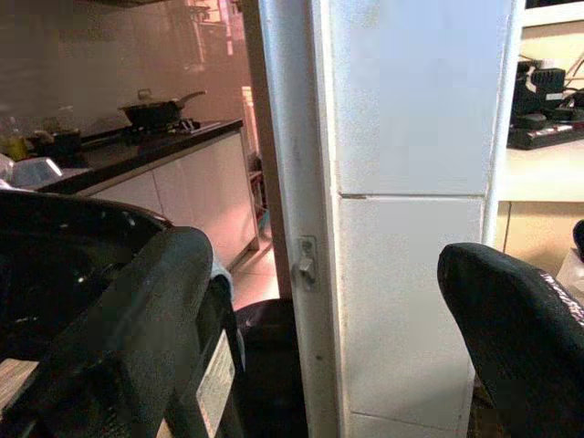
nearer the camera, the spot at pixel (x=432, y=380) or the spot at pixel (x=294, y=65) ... the spot at pixel (x=294, y=65)
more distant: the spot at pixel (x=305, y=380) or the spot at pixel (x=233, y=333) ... the spot at pixel (x=305, y=380)
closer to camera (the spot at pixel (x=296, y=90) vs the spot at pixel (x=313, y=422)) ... the spot at pixel (x=296, y=90)
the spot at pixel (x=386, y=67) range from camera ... 26.6 cm
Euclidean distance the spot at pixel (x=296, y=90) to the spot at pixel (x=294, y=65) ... 1.8 cm
